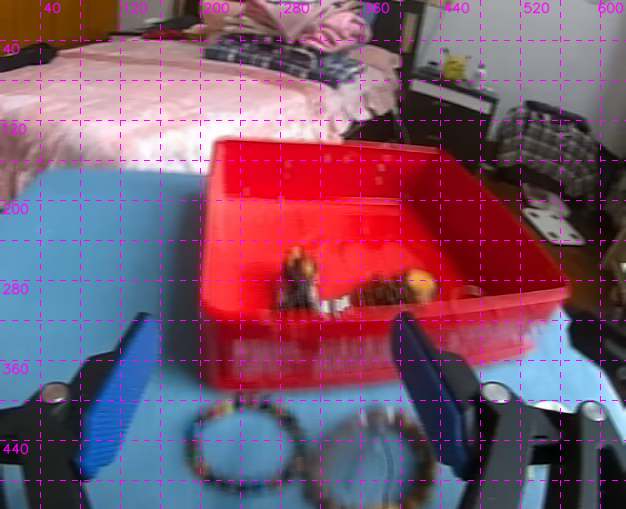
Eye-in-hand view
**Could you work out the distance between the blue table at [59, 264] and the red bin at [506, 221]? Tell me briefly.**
About 378 mm.

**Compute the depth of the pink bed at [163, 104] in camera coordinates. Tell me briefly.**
Roughly 763 mm.

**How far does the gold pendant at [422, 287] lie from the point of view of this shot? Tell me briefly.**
295 mm from the camera.

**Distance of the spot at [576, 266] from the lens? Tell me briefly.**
Depth: 1375 mm.

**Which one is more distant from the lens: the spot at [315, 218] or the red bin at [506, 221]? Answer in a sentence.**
It's the spot at [315, 218].

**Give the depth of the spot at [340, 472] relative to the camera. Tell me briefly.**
Estimated at 177 mm.

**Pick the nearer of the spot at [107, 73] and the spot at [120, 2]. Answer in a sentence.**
The spot at [107, 73] is nearer the lens.

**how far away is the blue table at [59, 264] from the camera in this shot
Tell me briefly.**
Roughly 259 mm.

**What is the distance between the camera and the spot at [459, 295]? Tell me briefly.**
Maybe 313 mm.

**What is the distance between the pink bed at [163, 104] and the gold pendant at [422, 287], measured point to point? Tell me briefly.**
About 732 mm, straight-line.

